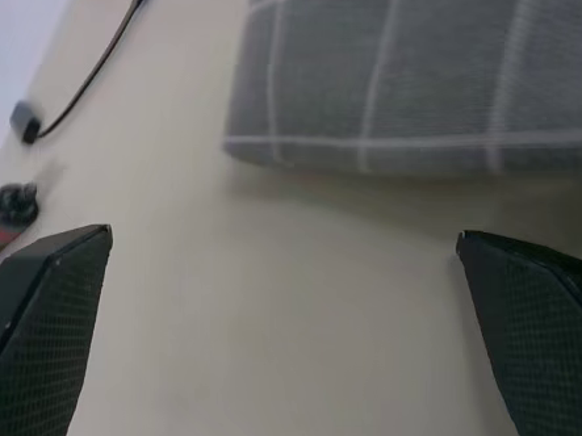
Operator: Let me check the distance from the point at x=544, y=17 to the point at x=329, y=21. Report lengths in cm. No need to be exact.
Robot: ~6 centimetres
Operator: Out of the point at x=515, y=264 and the point at x=329, y=21, which one is the farther away?
Robot: the point at x=329, y=21
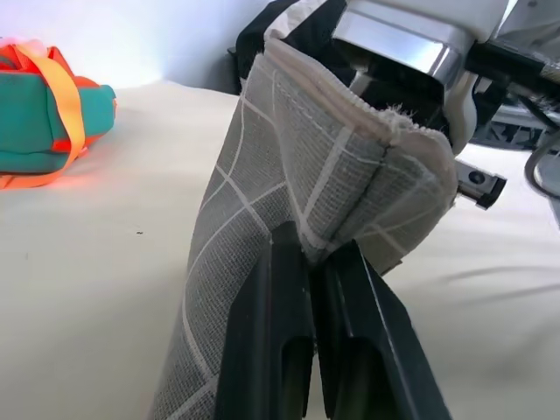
Operator: Let me check the distance from the point at x=26, y=126 to the point at x=389, y=171. Report lengths in cm. No need to be exact.
Robot: ~37 centimetres
Operator: Out of the point at x=26, y=126 and the point at x=295, y=28, which one is the farther away?
Robot: the point at x=295, y=28
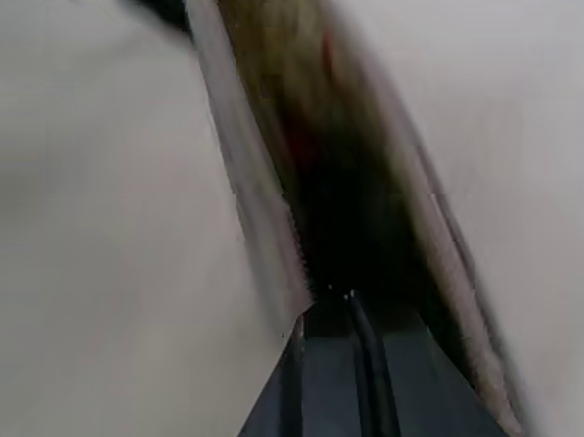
Operator: Let me check the distance from the point at x=335, y=419 to the point at x=374, y=369. Report lengths in cm. No need to be exact.
Robot: ~1 centimetre
